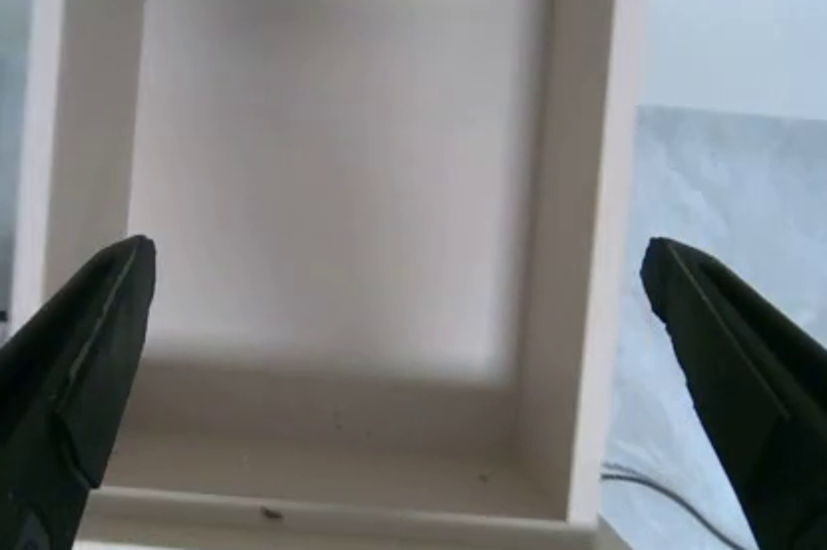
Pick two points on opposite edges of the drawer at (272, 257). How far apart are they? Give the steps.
Real size: about 36.0 cm
Opposite edges: (17, 254), (621, 262)
Apparent size = sqrt((621 - 17)^2 + (262 - 254)^2) = 604 px
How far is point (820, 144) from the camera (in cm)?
90.9
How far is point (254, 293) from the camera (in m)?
0.531
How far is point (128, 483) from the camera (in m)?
0.403
